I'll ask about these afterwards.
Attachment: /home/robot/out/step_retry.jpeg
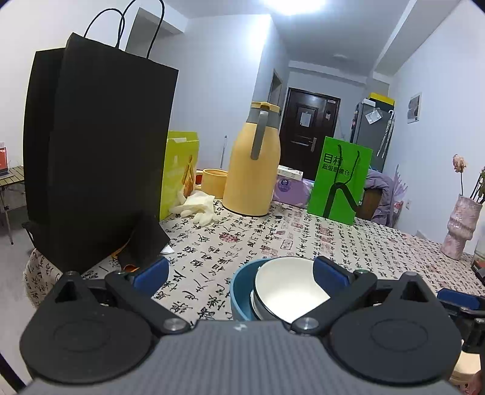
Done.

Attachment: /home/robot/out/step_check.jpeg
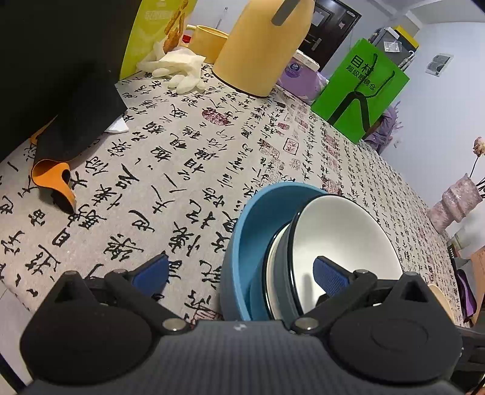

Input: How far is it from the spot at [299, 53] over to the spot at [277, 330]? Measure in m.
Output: 0.641 m
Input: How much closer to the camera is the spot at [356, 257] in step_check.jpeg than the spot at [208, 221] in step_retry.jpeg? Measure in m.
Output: 0.380 m
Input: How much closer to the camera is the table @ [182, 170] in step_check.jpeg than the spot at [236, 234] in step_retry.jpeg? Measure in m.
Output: 0.295 m
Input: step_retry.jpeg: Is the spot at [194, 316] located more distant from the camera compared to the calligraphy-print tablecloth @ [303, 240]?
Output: no
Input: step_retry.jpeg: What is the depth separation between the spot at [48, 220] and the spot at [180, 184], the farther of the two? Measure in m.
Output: 0.350 m
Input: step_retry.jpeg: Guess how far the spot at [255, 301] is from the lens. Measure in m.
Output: 0.215 m
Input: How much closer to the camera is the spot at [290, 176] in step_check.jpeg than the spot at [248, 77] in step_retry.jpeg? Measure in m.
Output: 2.430 m
